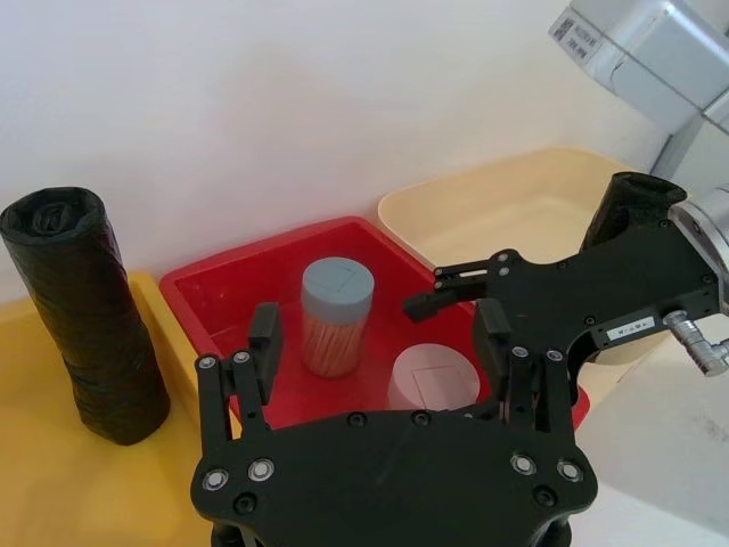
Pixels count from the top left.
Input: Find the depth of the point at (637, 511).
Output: 31.9 cm.
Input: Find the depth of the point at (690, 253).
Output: 17.5 cm.
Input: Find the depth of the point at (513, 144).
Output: 53.6 cm.
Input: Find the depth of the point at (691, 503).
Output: 33.1 cm.
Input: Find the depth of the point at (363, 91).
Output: 35.8 cm.
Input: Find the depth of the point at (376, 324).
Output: 41.1 cm.
